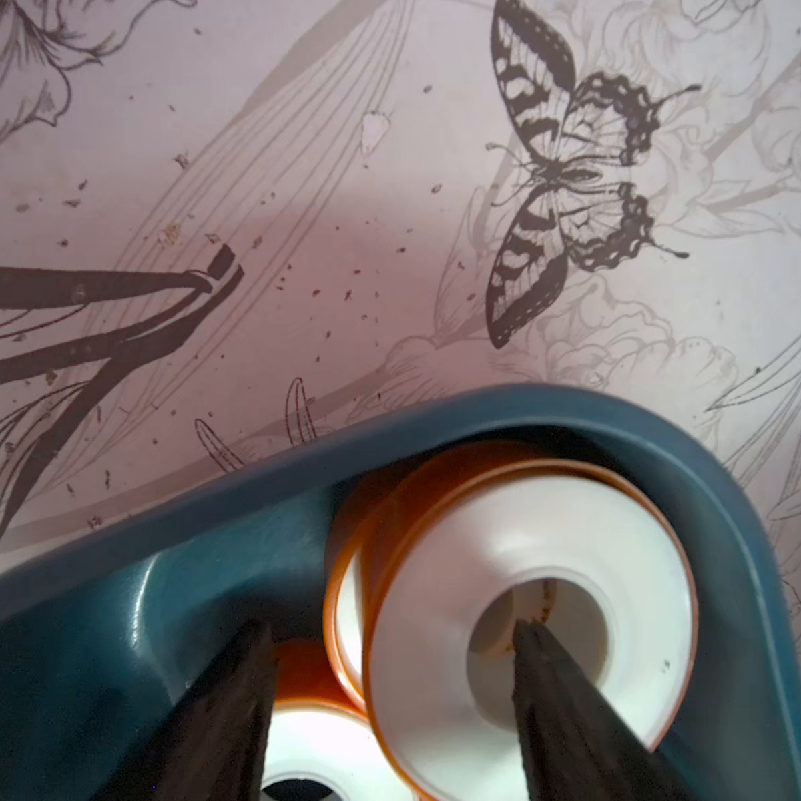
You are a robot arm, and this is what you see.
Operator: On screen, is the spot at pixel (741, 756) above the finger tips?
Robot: No.
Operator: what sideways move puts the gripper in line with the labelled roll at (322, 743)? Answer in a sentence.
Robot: The lateral move that lines the hand up with the labelled roll at (322, 743) is 1.9 centimeters to the left.
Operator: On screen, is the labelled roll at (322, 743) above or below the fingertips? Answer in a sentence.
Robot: The labelled roll at (322, 743) appears below the fingertips in the 2D image.
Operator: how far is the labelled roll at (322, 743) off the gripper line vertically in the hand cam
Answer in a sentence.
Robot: From the hand camera's perspective, the labelled roll at (322, 743) is offset from the gripper centerline by 3.4 centimeters down.
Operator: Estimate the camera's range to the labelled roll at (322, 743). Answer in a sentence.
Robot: In camera coordinates, the labelled roll at (322, 743) has a depth of 11.0 centimeters.
